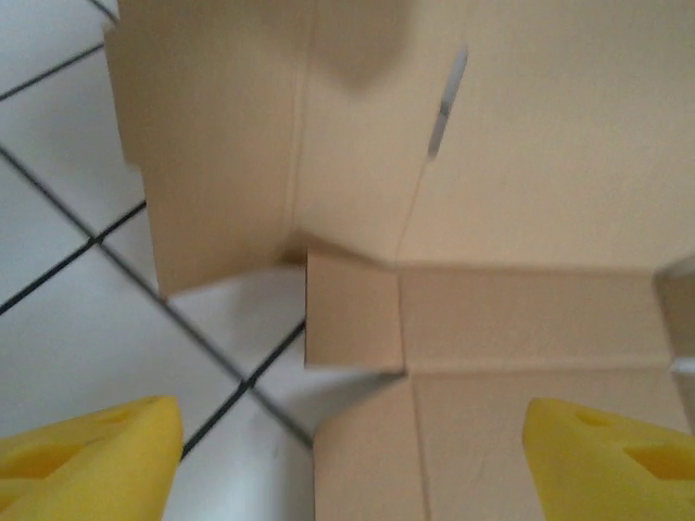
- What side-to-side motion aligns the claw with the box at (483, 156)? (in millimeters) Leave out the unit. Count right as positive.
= +53
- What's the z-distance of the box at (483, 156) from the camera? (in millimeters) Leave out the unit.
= 172
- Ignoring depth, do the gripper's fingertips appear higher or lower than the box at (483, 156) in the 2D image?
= lower
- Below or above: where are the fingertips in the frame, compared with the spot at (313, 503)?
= above
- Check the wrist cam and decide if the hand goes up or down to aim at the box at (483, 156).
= up
